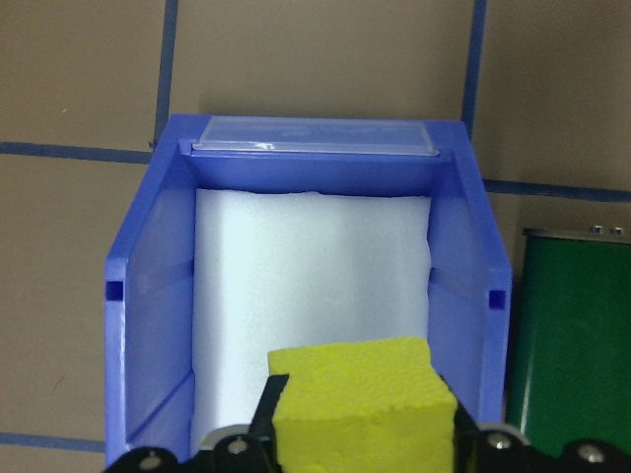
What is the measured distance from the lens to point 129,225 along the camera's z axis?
0.805 ft

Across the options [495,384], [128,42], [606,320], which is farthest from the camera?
[128,42]

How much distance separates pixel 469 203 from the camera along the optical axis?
25.9cm

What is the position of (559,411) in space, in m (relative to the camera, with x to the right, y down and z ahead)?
(0.157, 0.115, 0.299)

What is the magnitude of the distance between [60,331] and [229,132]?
22.3 centimetres

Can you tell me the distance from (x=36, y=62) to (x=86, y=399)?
0.903 feet

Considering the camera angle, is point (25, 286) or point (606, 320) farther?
point (25, 286)

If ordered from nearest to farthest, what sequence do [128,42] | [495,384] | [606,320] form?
1. [495,384]
2. [606,320]
3. [128,42]

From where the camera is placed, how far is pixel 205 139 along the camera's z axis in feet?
0.965

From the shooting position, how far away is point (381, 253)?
0.330 meters

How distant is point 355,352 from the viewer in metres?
0.160

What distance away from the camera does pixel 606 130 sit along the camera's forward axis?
1.171 feet

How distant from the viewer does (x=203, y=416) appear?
1.094ft

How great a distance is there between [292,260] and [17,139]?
0.805ft

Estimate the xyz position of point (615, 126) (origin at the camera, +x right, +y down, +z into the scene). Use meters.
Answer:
(0.232, -0.087, 0.357)

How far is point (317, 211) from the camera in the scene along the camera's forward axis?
330 millimetres

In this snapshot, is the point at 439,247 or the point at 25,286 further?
the point at 25,286

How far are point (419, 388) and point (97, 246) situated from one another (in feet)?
1.037

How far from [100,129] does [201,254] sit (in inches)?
5.44

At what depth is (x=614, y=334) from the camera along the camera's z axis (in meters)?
0.296

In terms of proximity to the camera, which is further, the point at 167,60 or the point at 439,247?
the point at 167,60

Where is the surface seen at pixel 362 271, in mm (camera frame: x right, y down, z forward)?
(31, 25, 331)

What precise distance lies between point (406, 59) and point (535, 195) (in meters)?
0.148
